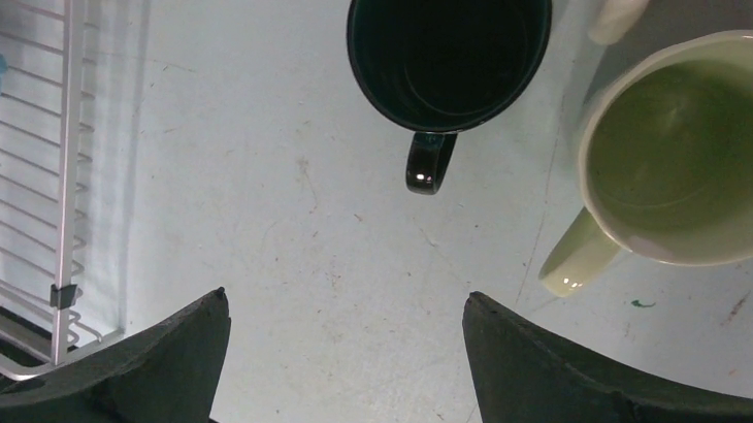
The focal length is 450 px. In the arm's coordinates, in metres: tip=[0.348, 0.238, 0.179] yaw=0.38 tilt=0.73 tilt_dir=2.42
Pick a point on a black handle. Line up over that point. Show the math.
Black handle: pixel (429, 155)
Going straight down, the gripper lands at: (439, 215)
Offset right in the picture ≈ 0.008 m, after correcting for the viewing angle (in raw pixels, the point is left of the landing spot)
Offset up in the picture ≈ 0.043 m
Picture right, in the arm's axes = (cos(yaw), sin(yaw)) = (cos(0.38), sin(0.38)) = (0.929, 0.371)
Picture up, in the arm's axes = (-sin(yaw), cos(yaw)) = (-0.371, 0.929)
Move = offset right × picture right + offset up × picture up = 0.008 × (0.929, 0.371) + 0.043 × (-0.371, 0.929) = (-0.009, 0.043) m
New position = tip + move = (0.348, 0.238) + (-0.009, 0.043) = (0.339, 0.281) m
Length of the move = √((-0.009)² + 0.043²) = 0.044 m
Lined up before the move (within 0.02 m)? 0.044 ≥ 0.02, so no
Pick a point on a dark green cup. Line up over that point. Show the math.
Dark green cup: pixel (445, 54)
Going straight down, the gripper lands at: (439, 215)
Offset right in the picture ≈ 0.000 m
Offset up in the picture ≈ 0.100 m
Picture right, in the arm's axes = (cos(yaw), sin(yaw)) = (cos(0.38), sin(0.38)) = (0.929, 0.371)
Picture up, in the arm's axes = (-sin(yaw), cos(yaw)) = (-0.371, 0.929)
Move = offset right × picture right + offset up × picture up = 0.000 × (0.929, 0.371) + 0.100 × (-0.371, 0.929) = (-0.037, 0.093) m
New position = tip + move = (0.348, 0.238) + (-0.037, 0.093) = (0.311, 0.331) m
Length of the move = √((-0.037)² + 0.093²) = 0.100 m
Lined up before the move (within 0.02 m)? 0.100 ≥ 0.02, so no
